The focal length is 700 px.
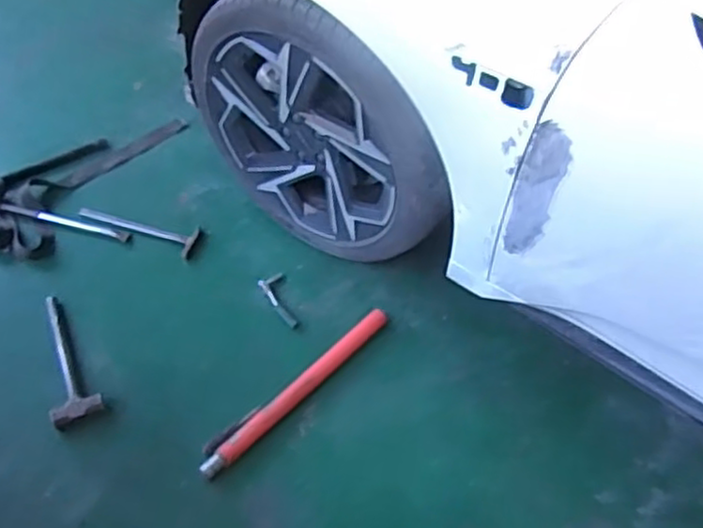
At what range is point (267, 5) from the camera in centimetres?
137.7

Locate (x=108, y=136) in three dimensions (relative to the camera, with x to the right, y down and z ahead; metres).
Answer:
(-0.693, -0.363, 1.993)

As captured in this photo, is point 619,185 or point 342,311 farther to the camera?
point 342,311

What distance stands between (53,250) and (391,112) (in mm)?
926

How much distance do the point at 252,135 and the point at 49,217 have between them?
0.552m

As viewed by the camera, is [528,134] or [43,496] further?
[43,496]

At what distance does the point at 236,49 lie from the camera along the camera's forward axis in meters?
1.515

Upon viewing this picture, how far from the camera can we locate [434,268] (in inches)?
68.66

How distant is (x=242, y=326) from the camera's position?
1.630 metres

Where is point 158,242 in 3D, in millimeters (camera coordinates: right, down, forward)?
(-491, -54, 1775)

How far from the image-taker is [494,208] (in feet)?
4.251

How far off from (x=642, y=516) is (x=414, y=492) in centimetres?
50.1

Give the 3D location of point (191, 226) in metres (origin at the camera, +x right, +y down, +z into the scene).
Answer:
(-0.418, -0.096, 1.818)

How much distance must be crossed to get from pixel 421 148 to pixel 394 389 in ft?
1.825

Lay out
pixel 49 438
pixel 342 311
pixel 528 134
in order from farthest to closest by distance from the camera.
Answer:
1. pixel 342 311
2. pixel 49 438
3. pixel 528 134

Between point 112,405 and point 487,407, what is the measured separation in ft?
2.710

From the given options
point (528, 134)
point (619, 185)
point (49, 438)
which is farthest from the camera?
point (49, 438)

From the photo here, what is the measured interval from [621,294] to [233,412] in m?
0.834

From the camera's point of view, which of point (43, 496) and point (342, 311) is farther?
point (342, 311)

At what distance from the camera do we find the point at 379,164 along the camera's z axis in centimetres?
144.9

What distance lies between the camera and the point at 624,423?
159.3cm

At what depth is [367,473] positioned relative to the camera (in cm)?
146.6
